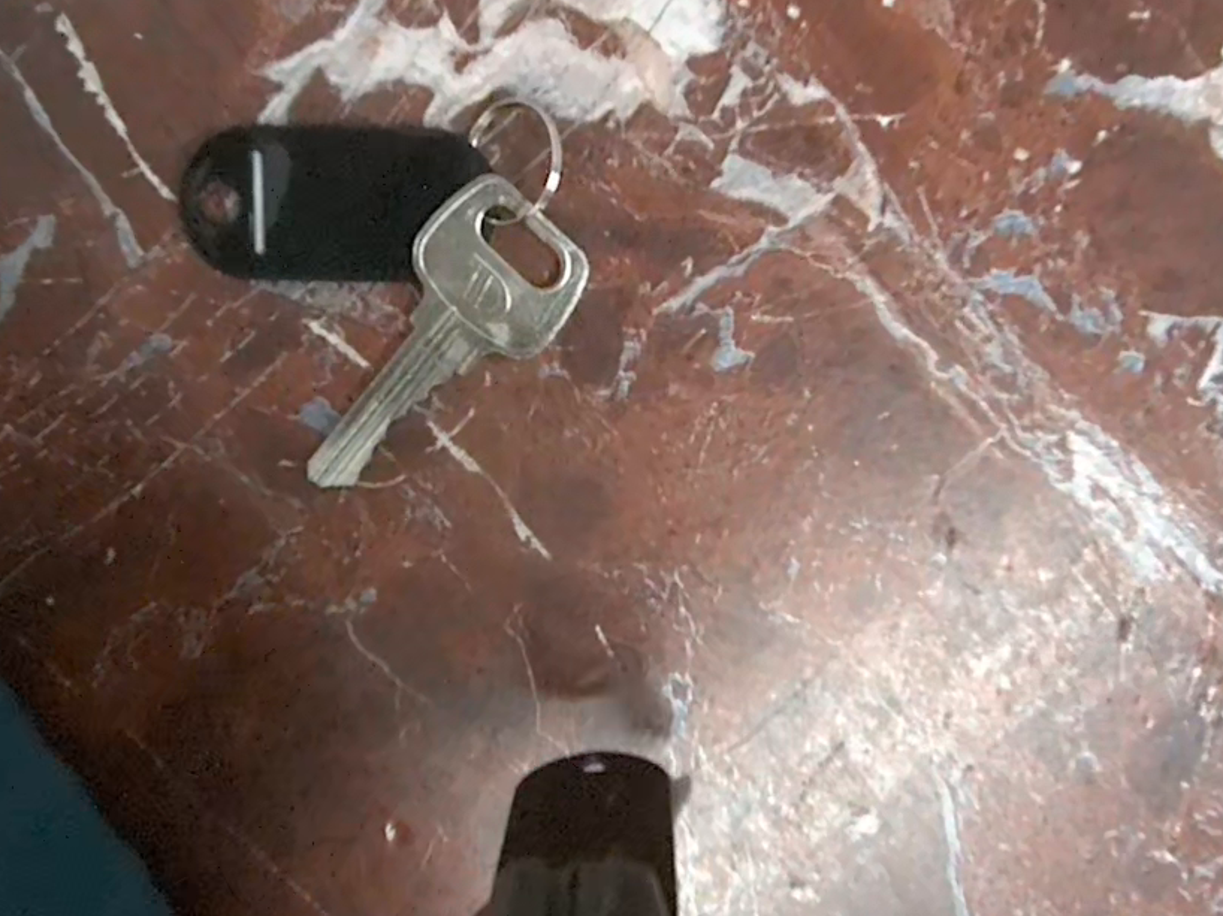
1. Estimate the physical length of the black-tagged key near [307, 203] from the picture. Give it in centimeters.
It comes to about 4 cm.
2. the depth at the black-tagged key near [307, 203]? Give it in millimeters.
Its depth is about 154 mm.
